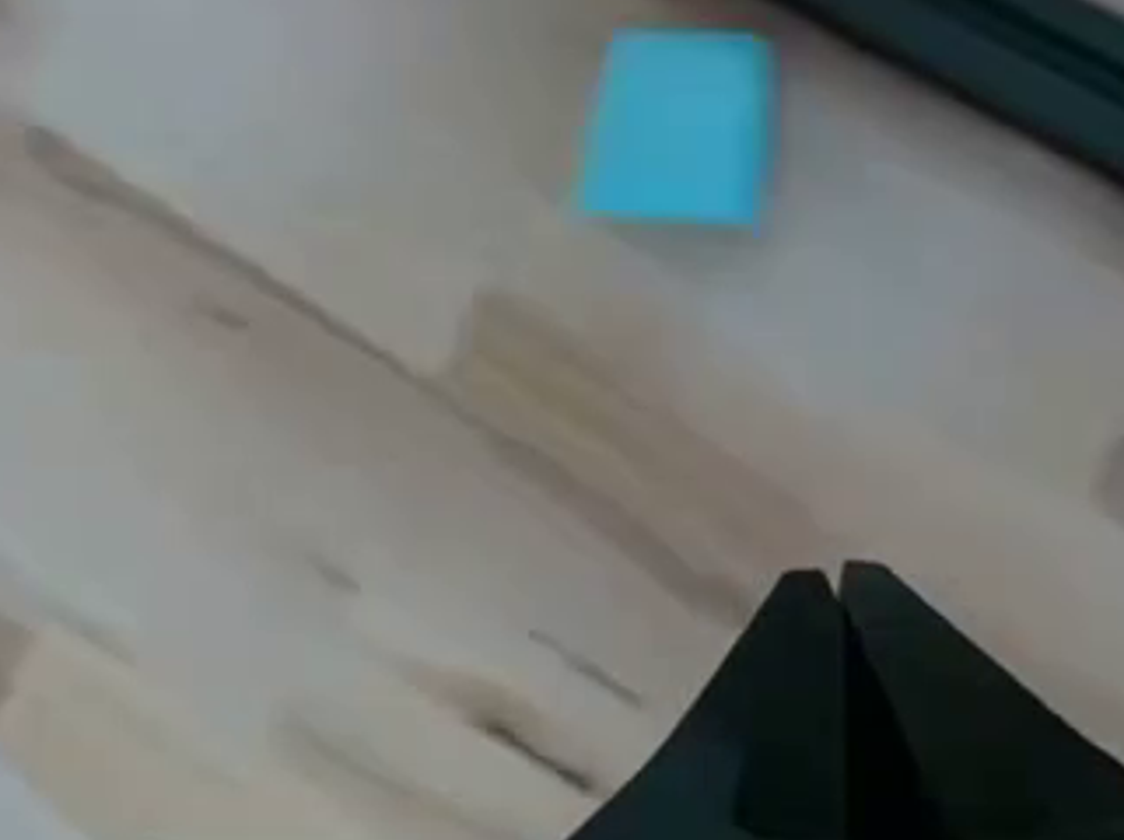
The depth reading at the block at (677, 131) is 0.195 m.
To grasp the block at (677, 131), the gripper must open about 0.032 m.
